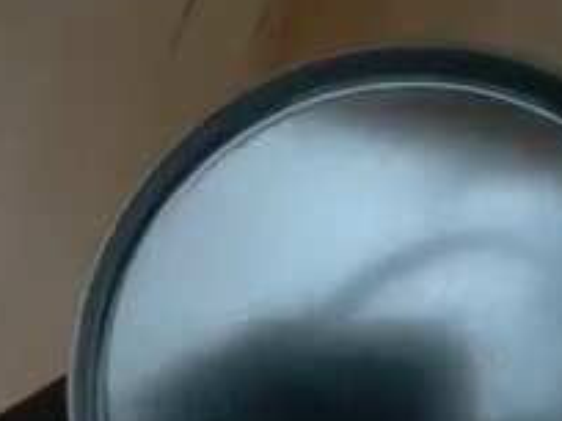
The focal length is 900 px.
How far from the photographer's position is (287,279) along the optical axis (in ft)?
0.29

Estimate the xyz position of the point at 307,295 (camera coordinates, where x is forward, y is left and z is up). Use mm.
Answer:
(87, -3, -8)

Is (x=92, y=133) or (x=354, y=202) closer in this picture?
(x=354, y=202)

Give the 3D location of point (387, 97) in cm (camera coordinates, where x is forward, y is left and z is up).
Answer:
(9.2, -1.1, 1.2)

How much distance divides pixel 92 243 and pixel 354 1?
0.259 feet

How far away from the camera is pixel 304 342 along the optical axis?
8.6 centimetres

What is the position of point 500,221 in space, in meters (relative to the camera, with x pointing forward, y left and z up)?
(0.087, -0.022, -0.001)

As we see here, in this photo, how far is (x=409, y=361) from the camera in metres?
0.09

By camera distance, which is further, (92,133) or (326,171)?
(92,133)

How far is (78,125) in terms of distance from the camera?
7.88 inches

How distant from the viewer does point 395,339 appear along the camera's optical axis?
0.09 metres

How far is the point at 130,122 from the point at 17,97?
1.03 inches

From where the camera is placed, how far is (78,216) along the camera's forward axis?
195 mm

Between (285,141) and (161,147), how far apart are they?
110 mm

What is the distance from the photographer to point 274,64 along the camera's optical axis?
0.20 m

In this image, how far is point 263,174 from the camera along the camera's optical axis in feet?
0.30

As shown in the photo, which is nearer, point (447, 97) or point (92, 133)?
point (447, 97)

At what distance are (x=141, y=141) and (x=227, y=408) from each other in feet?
0.40

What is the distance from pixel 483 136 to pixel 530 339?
0.02 metres

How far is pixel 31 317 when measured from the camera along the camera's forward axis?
19.0 cm
